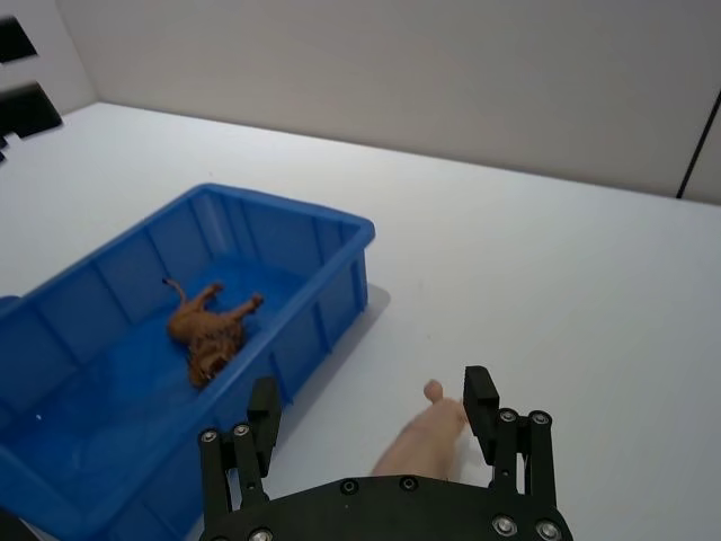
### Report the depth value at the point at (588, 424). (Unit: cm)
That's 25.8 centimeters.

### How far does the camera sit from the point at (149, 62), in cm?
Somewhere near 71.3 centimeters.

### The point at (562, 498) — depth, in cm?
Looks like 22.9 centimeters.

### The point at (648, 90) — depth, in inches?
Somewhere near 15.2 inches.

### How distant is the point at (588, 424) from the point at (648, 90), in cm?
Roughly 30.5 centimeters in a straight line.

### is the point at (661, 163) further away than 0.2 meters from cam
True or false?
True

